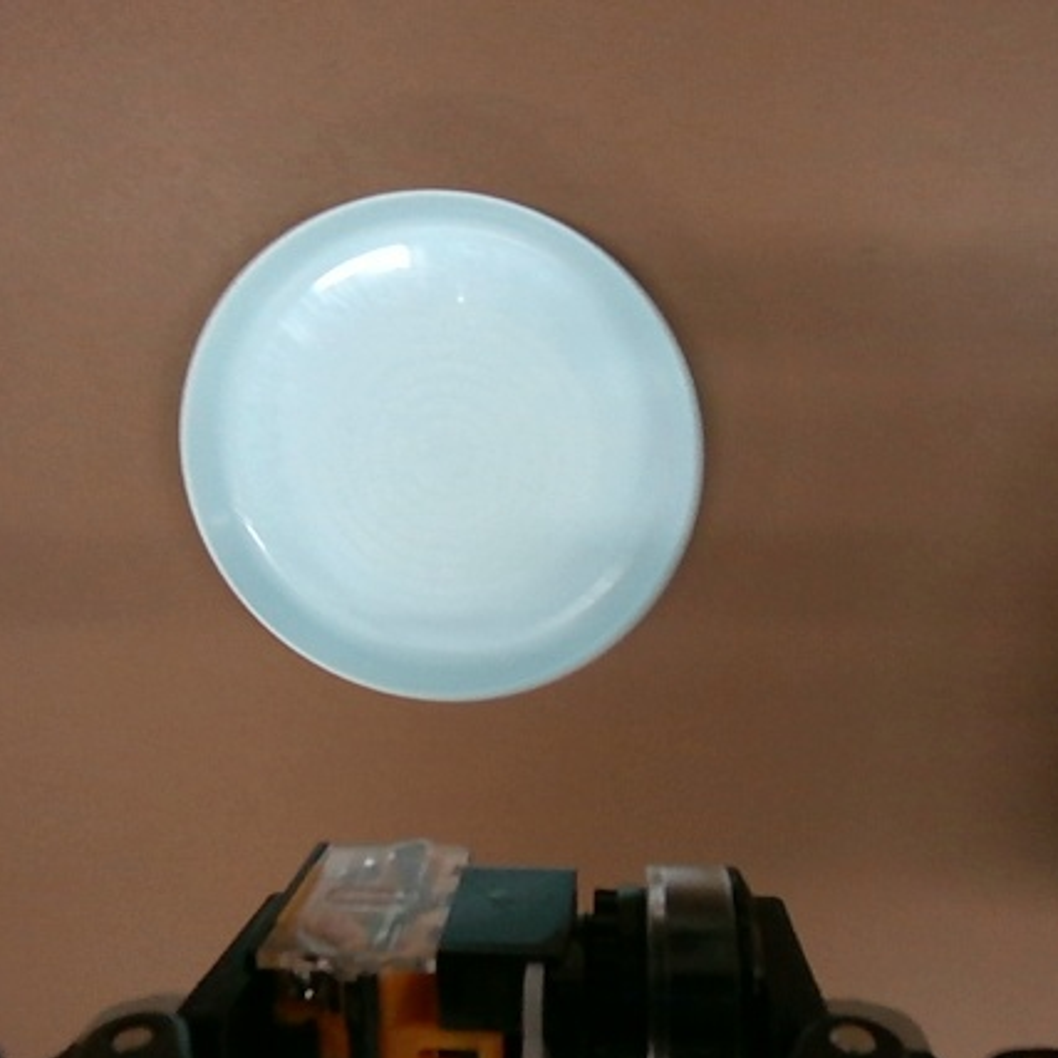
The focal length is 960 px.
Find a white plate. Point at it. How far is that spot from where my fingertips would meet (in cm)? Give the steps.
Where the fingertips would meet: pixel (522, 968), depth ≈ 16.4 cm
White plate: pixel (444, 422), depth ≈ 35.7 cm
Ahead = object depth - fingertip depth = 35.7 - 16.4 = 19.3 cm
Right of the fingertips ≈ -4.1 cm
Down from the fingertips ≈ -13.0 cm
Straight-line distance = √(ahead² + right² + down²) = √(19.3² + (-4.1)² + (-13.0)²) = 23.6 cm
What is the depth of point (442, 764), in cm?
41.1
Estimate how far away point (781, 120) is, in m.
0.330
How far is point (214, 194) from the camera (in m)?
0.329
